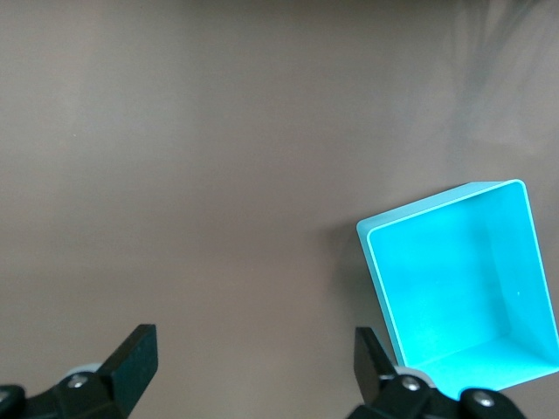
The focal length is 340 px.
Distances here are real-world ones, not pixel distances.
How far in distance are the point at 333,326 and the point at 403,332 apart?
0.430 ft

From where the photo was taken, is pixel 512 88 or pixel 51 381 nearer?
pixel 512 88

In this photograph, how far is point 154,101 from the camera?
533 millimetres

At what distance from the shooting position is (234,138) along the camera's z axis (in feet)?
1.798

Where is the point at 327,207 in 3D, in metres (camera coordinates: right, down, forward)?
(0.078, -0.006, 0.573)

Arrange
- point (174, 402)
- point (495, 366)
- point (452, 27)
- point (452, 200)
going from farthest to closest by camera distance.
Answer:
point (174, 402) > point (495, 366) > point (452, 27) > point (452, 200)

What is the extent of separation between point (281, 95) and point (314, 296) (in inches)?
13.63

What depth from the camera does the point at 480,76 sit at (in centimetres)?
54.8

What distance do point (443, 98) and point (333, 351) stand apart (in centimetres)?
48.0

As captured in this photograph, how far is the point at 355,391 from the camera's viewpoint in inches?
24.95

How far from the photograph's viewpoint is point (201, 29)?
1.702ft

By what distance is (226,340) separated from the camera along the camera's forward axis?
0.606m

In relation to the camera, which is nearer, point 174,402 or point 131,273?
point 131,273

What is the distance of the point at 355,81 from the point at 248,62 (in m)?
0.172

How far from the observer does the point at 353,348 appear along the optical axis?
61.9cm

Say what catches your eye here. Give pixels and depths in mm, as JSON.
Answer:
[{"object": "box", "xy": [462, 279], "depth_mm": 604}]

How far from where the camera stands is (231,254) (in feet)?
1.901

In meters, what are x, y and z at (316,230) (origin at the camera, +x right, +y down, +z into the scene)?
(0.060, 0.033, 0.579)
